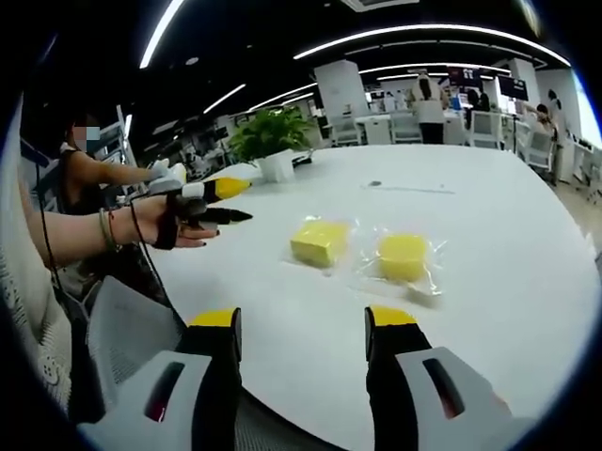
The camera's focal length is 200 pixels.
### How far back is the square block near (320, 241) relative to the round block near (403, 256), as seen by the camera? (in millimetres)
About 84 mm

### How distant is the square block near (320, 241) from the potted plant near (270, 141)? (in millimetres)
About 558 mm

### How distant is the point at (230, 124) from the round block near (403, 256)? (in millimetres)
About 6273 mm

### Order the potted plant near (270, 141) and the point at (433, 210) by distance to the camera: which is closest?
The point at (433, 210)

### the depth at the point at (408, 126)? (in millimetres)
About 2501 mm

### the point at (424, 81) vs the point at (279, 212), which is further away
The point at (424, 81)

